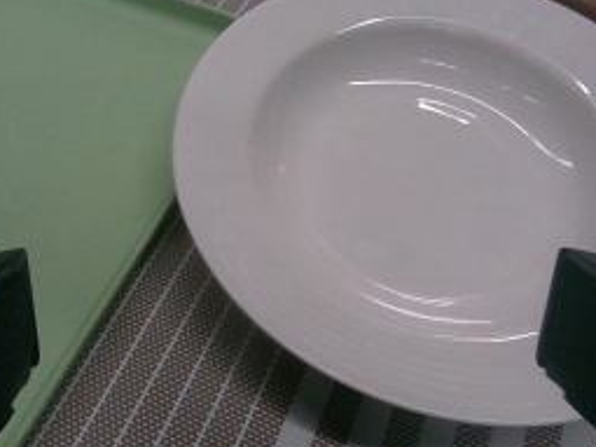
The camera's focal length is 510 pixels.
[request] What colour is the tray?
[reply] Light green
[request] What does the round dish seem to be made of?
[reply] It seems to be made of glazed ceramic.
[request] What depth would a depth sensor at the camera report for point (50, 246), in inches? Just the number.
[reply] 8.0
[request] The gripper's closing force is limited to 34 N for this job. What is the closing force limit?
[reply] The closing force limit is 34 N.
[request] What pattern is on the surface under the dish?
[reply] Stripes
